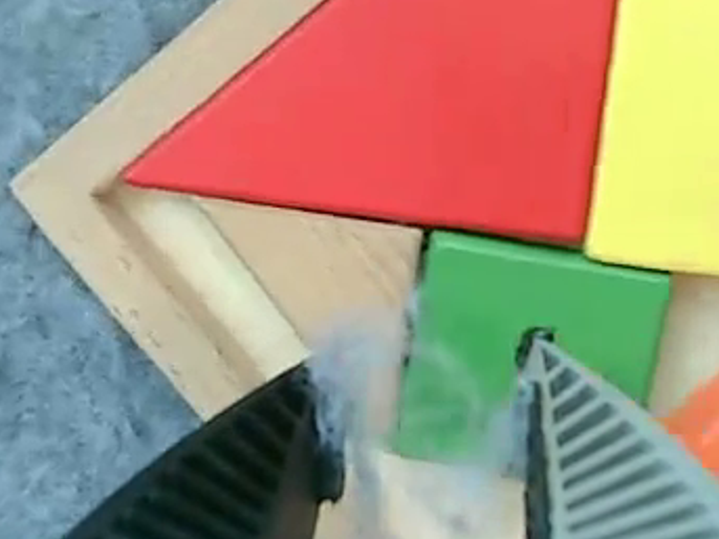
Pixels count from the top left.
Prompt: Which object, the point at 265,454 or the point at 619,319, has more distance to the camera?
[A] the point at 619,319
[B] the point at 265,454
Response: A

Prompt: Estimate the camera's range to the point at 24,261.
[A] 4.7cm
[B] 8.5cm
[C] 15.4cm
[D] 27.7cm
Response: C

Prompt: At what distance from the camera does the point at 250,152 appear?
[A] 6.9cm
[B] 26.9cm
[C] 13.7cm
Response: C

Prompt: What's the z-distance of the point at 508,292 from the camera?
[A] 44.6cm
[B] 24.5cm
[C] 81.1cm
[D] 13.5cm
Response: D

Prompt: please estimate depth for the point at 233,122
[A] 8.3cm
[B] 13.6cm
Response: B

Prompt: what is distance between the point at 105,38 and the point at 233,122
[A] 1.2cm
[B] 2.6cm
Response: B

